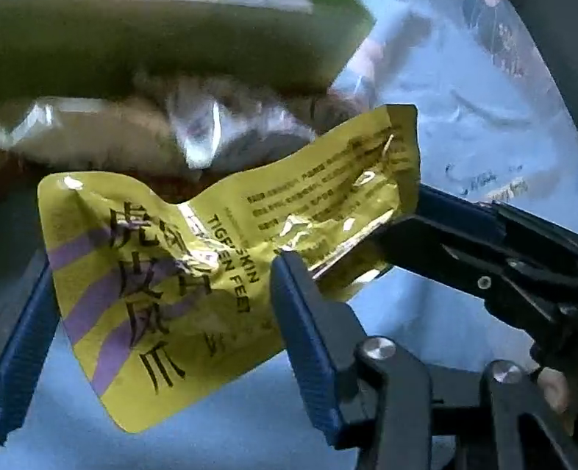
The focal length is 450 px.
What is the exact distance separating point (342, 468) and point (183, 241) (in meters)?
0.131

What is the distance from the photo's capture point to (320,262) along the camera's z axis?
5.82 inches

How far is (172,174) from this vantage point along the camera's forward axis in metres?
0.185

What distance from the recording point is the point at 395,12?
43.9 centimetres

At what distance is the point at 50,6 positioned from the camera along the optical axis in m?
0.148

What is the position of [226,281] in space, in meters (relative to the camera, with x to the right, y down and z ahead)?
(-0.017, 0.013, 0.127)

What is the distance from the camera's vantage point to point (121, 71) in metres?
0.205

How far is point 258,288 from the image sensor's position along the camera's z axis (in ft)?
0.435

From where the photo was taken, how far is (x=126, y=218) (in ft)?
0.371

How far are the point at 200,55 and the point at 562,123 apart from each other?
26.88 inches

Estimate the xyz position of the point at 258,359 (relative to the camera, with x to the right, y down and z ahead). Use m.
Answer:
(-0.008, 0.039, 0.139)

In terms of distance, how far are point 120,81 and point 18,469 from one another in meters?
0.189

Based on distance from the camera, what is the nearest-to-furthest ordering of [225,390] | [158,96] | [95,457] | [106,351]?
[106,351] < [95,457] < [225,390] < [158,96]

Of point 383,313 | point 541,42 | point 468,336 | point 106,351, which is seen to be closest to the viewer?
point 106,351

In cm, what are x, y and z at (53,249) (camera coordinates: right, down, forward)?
(-5.9, 0.5, 10.4)

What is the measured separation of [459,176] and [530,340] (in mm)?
144

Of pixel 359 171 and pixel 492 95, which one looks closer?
pixel 359 171

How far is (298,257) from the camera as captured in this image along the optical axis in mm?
116

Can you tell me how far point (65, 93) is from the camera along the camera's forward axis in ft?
0.652

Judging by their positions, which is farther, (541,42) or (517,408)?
(541,42)

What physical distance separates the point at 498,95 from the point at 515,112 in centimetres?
3.3

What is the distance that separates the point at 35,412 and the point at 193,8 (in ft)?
0.613

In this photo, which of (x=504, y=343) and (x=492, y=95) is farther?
(x=492, y=95)
